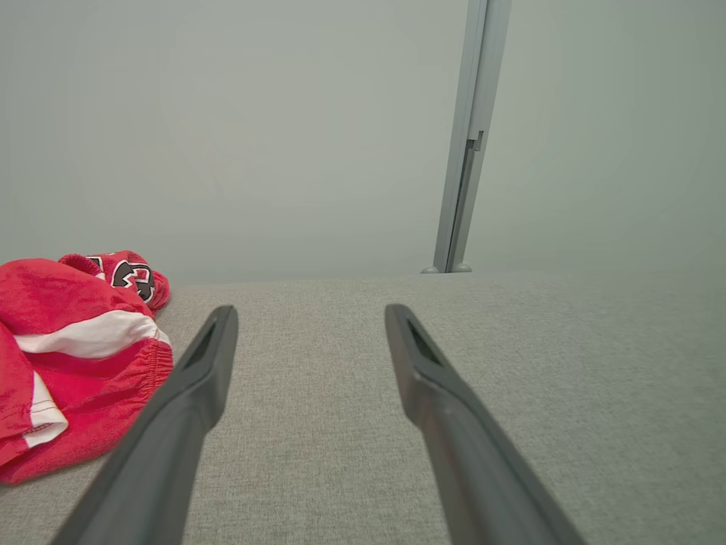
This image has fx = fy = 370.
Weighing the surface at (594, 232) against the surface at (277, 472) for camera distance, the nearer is the surface at (277, 472).
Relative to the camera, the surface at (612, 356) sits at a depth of 326 millimetres.
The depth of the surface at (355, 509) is 201 millimetres.
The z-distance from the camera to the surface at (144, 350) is 233 millimetres.
